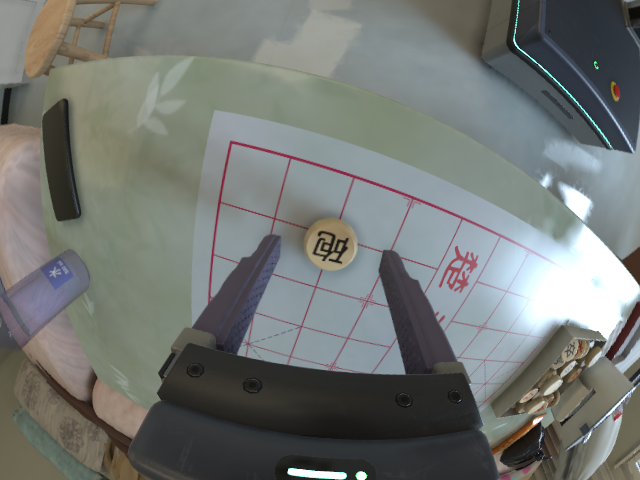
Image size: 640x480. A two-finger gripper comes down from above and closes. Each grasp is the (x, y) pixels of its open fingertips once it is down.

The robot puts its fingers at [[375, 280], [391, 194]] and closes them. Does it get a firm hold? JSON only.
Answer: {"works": false, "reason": "misses"}

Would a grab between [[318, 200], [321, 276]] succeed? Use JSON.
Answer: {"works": true}

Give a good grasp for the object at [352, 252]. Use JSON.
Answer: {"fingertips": [[291, 238], [370, 243]]}

